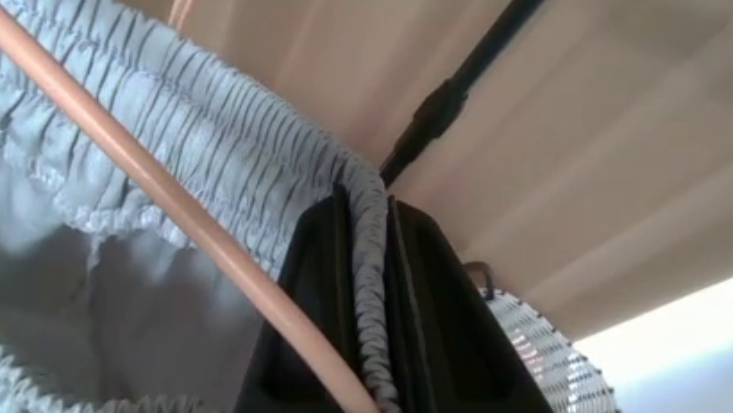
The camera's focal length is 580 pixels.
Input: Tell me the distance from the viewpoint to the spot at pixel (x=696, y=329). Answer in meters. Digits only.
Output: 1.059
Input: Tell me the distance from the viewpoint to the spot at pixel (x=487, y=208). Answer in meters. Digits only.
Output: 1.193
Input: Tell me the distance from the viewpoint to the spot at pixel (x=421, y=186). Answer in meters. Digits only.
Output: 1.165
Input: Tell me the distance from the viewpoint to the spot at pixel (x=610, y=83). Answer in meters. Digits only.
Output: 0.904
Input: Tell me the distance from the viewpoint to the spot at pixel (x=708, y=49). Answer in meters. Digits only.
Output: 0.839
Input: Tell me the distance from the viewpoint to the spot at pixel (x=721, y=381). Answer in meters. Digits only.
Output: 0.995
